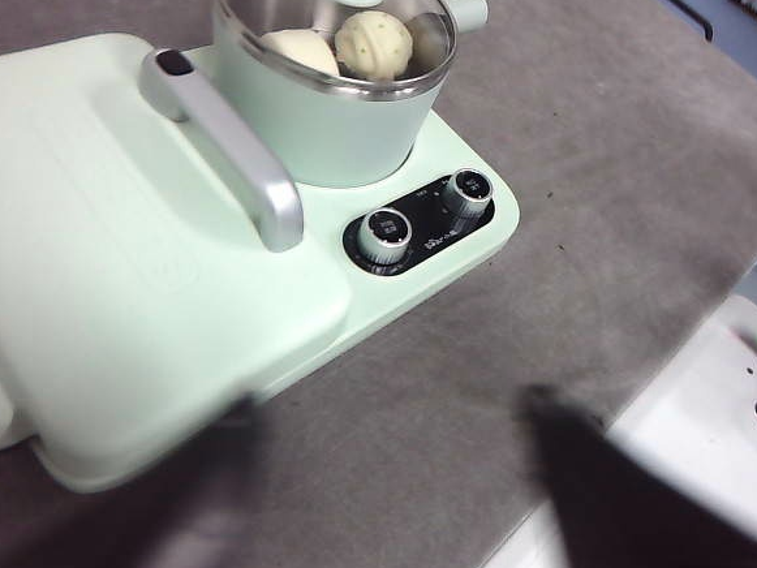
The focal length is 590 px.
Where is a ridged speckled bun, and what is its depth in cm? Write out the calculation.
Pixel: (371, 42)
Endpoints: (335, 46), (412, 46)
Apparent size = 412 − 335 = 77 px
Real size ≈ 5.4 cm
Depth = focal length × real size / apparent size = 590 × 5.4 / 77 = 41.4 cm
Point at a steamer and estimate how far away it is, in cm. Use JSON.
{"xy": [323, 121], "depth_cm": 36.1}
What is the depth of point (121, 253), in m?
0.303
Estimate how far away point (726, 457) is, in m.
0.453
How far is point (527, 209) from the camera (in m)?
0.544
